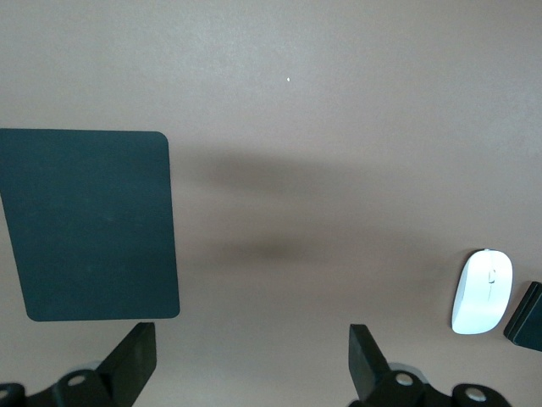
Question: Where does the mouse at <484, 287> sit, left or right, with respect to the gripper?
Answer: right

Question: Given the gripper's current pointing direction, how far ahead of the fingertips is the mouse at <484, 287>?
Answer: about 20.4 cm

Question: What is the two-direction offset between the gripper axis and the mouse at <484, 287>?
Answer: 25.1 cm right, 4.8 cm down

